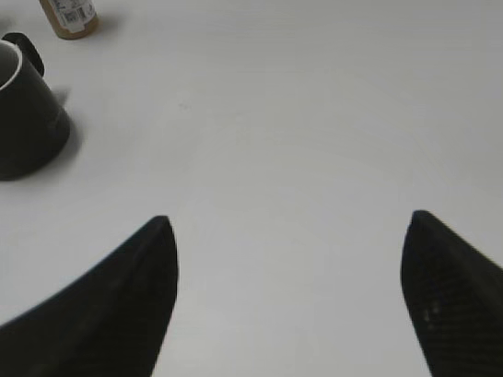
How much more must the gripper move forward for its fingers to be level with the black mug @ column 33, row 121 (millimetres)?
Still 258mm.
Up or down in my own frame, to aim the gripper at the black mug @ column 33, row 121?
It's down in the gripper's frame.
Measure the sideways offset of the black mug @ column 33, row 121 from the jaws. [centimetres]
It's 20.7cm to the left.
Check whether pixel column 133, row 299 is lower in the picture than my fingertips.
Yes.
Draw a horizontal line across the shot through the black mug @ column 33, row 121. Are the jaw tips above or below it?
In the shot, the jaw tips are below the black mug @ column 33, row 121.
